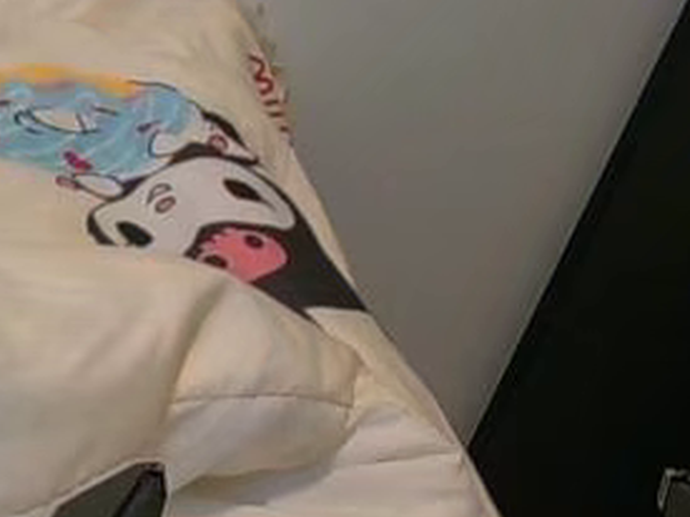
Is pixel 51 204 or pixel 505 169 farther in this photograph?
pixel 505 169

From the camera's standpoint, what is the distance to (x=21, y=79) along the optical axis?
1.724ft

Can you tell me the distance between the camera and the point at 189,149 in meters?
0.50

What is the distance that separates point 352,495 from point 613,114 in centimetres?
81.2

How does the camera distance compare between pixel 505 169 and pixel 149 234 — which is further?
pixel 505 169

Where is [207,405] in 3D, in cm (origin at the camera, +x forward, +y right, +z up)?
(22.6, -3.1, -3.3)

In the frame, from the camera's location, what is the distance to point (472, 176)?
0.99 metres

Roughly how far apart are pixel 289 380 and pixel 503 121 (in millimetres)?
761

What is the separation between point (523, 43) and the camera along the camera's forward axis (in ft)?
3.12

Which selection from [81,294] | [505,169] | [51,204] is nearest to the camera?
[81,294]

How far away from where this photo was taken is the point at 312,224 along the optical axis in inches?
20.01

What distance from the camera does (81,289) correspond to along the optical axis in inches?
8.43

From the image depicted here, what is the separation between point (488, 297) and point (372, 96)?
25.0 centimetres

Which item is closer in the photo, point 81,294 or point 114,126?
point 81,294

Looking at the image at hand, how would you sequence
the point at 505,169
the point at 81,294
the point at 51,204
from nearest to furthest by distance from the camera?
the point at 81,294 < the point at 51,204 < the point at 505,169

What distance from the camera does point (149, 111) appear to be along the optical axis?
52.8 centimetres

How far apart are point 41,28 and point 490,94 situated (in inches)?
18.83

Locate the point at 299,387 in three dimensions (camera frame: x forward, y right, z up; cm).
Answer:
(24.7, -1.1, -3.2)

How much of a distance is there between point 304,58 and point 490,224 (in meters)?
0.25

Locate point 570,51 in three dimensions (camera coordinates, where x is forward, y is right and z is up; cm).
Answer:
(96.4, 20.5, 18.7)

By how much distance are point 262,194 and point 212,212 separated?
0.04 metres

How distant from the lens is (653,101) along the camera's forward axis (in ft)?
3.19

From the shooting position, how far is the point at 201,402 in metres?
0.23
